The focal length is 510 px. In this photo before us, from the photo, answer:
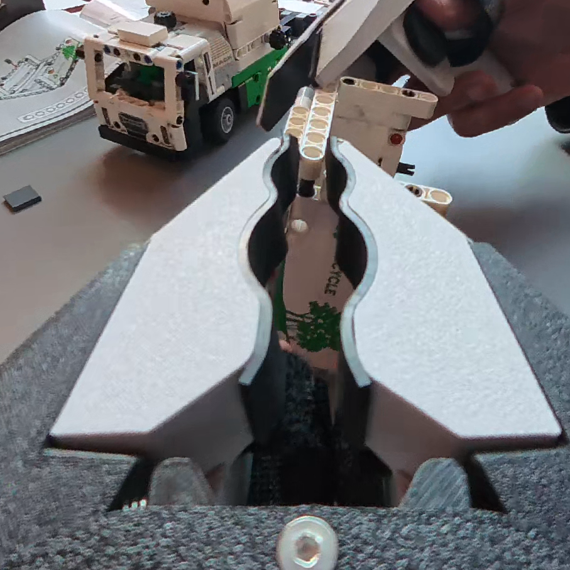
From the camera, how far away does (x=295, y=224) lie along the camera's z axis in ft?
0.52

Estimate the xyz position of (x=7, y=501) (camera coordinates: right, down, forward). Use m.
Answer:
(-0.031, 0.023, 0.064)

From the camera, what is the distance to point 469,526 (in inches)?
2.19

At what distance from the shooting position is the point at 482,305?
3.28 inches

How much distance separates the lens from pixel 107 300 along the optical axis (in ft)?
0.29

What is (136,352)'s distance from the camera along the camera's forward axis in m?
0.08

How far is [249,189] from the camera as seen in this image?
110 millimetres

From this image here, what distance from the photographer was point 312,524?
0.06m

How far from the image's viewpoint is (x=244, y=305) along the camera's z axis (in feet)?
0.28

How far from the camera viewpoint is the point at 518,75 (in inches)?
10.02
